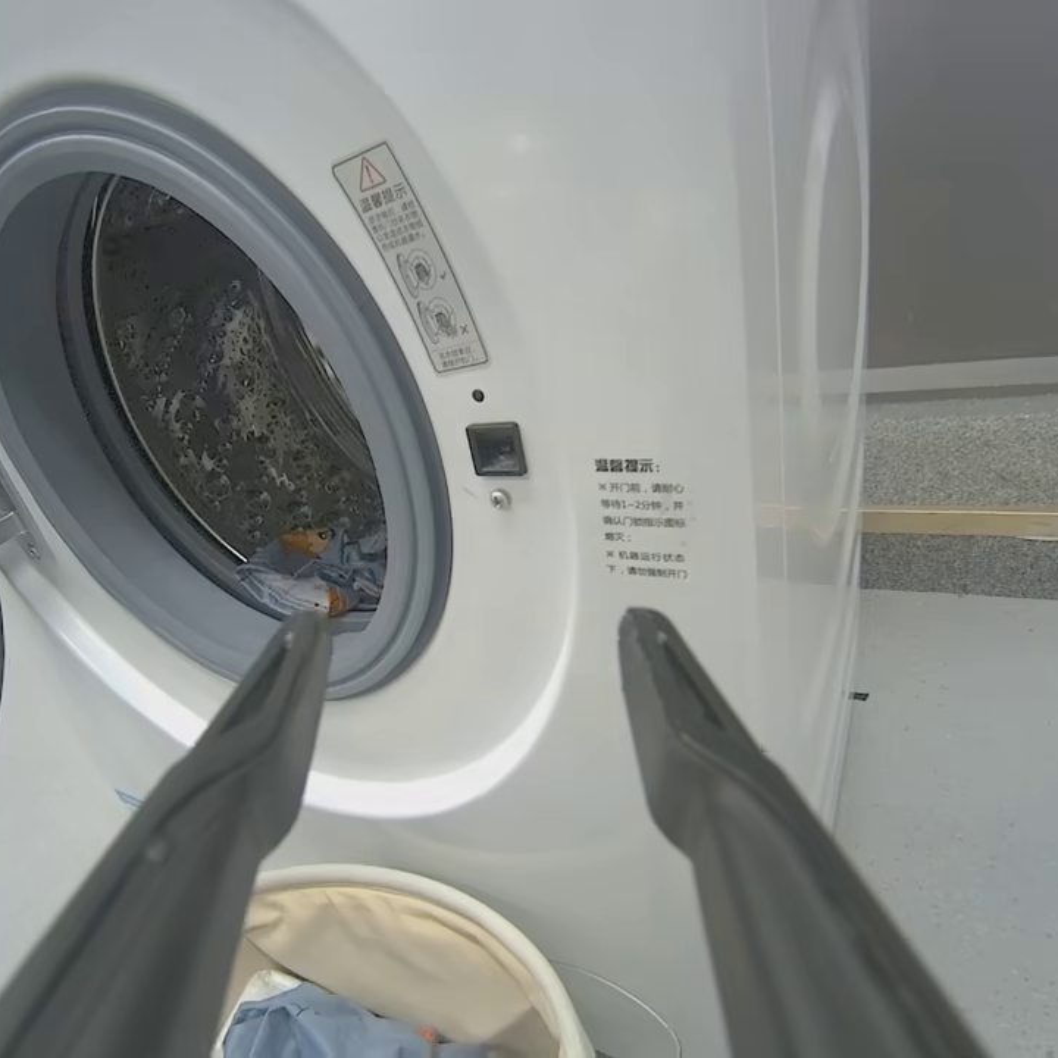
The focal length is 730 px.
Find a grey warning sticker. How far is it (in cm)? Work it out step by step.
Position in the image: (371, 178)
Opposite edges: (359, 153), (469, 366)
Apparent size = √((469 − 359)² + (366 − 153)²) = 240 px
Physical size ≈ 8.3 cm
Depth = focal length × physical size / apparent size = 730 × 8.3 / 240 = 25.2 cm
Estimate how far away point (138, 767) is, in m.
0.616
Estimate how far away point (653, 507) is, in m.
0.250
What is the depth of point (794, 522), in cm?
29.6
